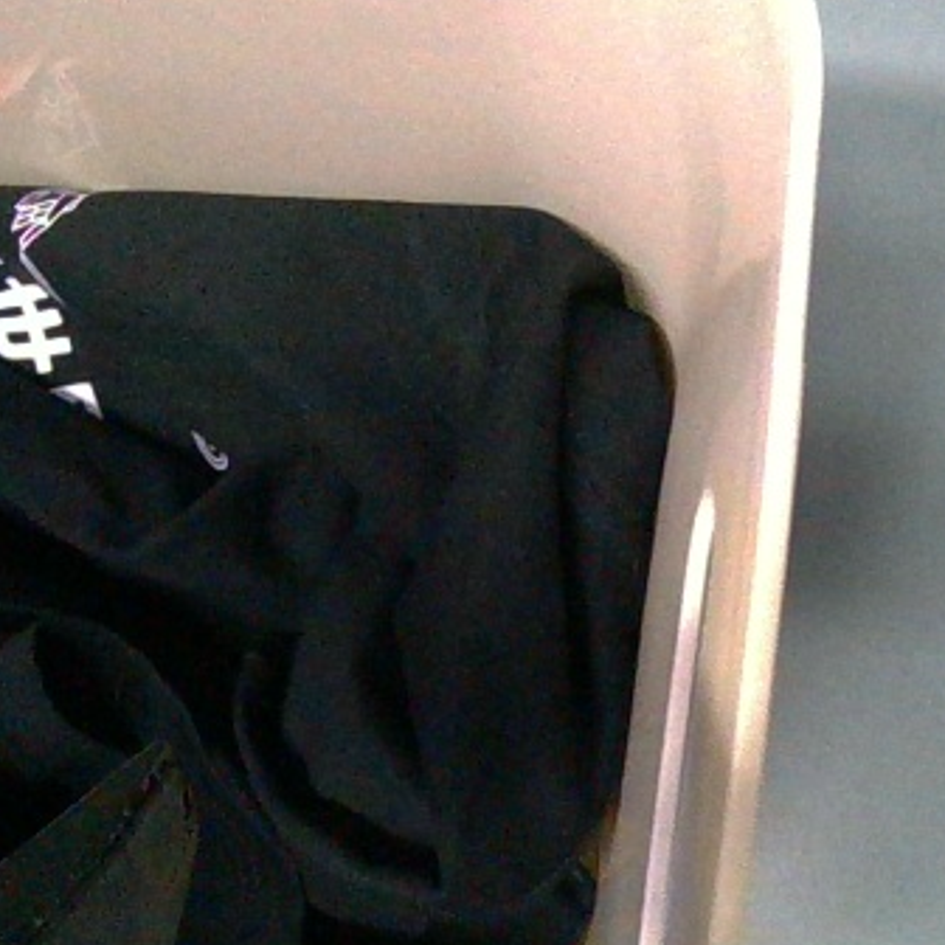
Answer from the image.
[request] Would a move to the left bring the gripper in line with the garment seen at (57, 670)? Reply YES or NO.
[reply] YES
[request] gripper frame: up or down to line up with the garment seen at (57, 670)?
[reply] Down
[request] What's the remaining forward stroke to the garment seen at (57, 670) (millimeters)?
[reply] About 139 mm
